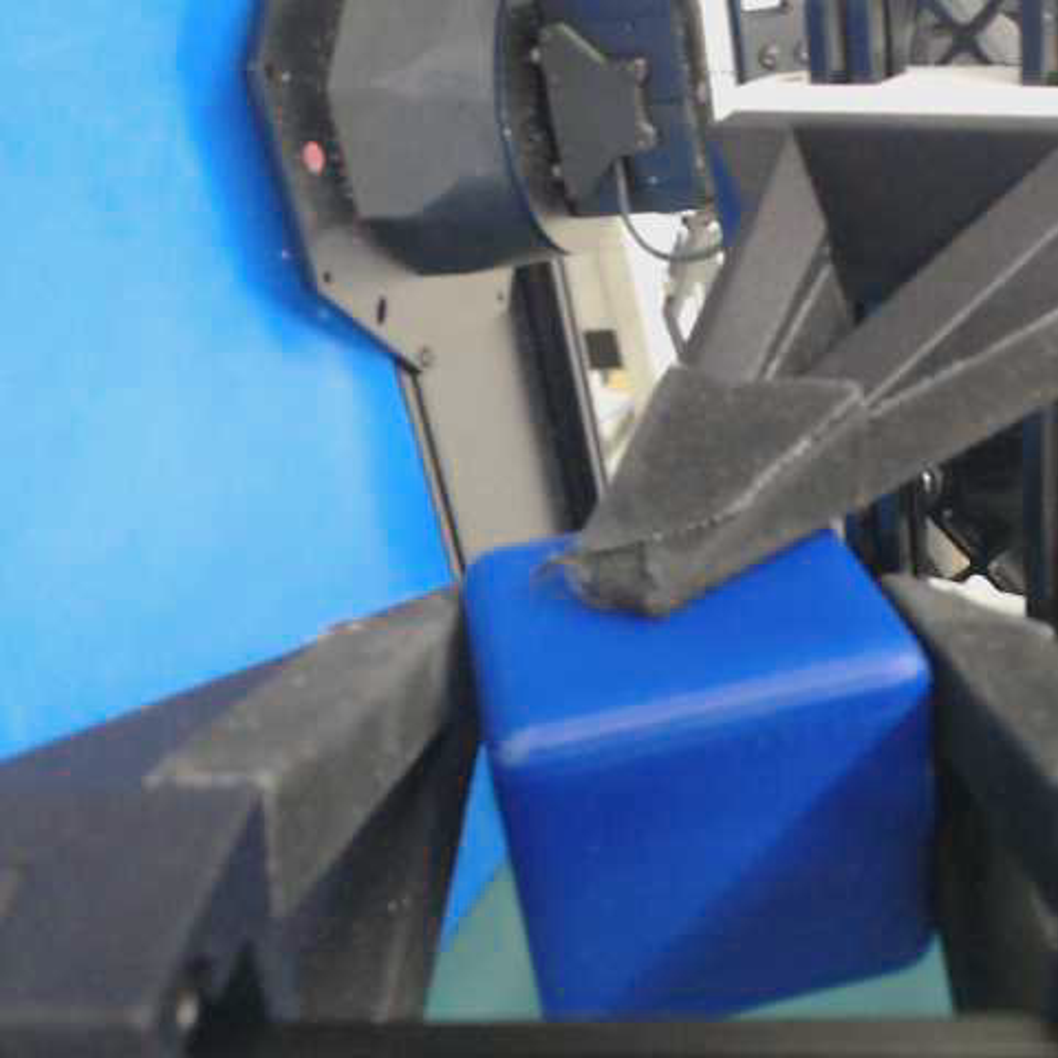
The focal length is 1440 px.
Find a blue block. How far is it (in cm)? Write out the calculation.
Pixel: (713, 770)
Edge pixels: (496, 785), (928, 764)
Span in pixels = √((928 - 496)² + (785 - 764)²) = 433 px
Physical span ≈ 3.9 cm
Depth = focal length × physical span / span in pixels = 1440 × 3.9 / 433 = 13.0 cm
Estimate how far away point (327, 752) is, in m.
0.108
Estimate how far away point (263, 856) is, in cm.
9.7
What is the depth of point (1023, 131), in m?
0.182
